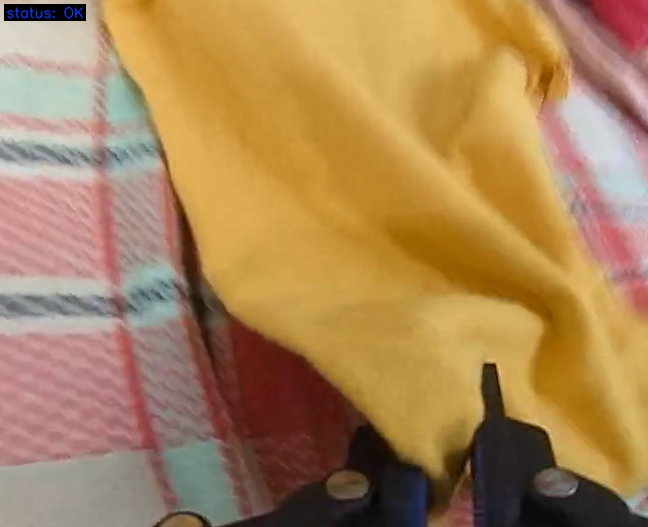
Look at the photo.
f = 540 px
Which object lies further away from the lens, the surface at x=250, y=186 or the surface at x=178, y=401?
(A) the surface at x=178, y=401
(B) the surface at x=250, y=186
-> (B)
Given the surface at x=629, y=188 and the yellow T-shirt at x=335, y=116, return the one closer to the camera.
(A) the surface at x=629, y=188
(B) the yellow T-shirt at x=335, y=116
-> (B)
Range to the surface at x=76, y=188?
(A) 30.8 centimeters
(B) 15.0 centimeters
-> (B)
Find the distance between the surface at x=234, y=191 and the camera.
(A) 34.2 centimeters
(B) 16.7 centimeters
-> (B)
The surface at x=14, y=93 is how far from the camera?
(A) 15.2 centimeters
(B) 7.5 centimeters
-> (A)
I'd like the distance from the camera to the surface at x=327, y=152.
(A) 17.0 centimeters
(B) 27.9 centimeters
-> (A)
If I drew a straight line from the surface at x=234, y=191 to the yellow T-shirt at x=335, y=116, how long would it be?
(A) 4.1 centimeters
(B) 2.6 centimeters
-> (A)
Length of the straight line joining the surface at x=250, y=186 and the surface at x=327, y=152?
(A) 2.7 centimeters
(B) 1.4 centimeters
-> (A)
